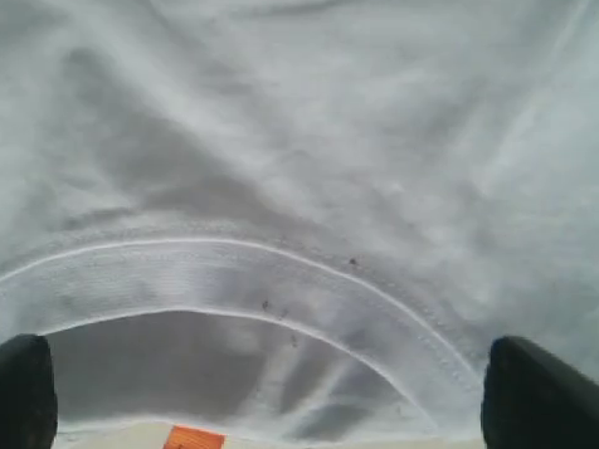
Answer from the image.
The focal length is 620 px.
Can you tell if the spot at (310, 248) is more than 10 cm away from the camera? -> yes
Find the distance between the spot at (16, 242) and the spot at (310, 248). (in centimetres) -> 7.9 cm
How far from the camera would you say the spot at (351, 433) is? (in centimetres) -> 18.4 cm
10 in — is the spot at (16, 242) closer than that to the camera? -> yes
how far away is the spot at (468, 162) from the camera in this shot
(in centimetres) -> 17.1 cm
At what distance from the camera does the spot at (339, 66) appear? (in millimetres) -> 163 mm
